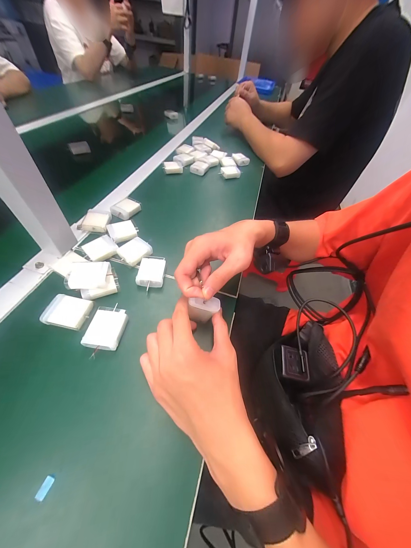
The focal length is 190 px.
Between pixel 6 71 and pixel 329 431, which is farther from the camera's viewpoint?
pixel 6 71

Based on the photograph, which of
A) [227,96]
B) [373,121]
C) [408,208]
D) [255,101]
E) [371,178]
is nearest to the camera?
[408,208]

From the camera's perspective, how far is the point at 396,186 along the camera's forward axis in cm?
26.8

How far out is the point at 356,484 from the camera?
19.9 cm

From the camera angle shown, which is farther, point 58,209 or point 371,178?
point 371,178

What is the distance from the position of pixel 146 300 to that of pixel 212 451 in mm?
202

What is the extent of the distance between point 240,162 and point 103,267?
53.6 centimetres

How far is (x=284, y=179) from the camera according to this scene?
677 millimetres

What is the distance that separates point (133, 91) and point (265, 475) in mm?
1510

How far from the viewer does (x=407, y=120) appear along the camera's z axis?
1300 millimetres

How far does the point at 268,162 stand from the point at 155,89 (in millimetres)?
1085

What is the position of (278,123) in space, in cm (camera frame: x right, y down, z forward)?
(35.0, -72.0, 90.3)

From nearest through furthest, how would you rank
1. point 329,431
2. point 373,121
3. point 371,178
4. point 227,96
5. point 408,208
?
1. point 408,208
2. point 329,431
3. point 373,121
4. point 227,96
5. point 371,178

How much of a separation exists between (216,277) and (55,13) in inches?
70.61

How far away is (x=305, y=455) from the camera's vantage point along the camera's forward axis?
0.270 m

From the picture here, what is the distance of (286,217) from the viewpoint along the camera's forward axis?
79.5 cm

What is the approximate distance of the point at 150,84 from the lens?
3.673ft

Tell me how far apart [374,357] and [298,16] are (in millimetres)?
951

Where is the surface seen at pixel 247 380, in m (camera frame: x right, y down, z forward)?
(0.085, 0.218, 0.386)

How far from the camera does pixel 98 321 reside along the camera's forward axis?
0.814ft

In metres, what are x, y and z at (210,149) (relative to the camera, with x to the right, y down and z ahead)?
(0.018, -0.403, 0.612)

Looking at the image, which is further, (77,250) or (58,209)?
(77,250)

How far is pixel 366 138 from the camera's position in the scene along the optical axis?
1.966ft
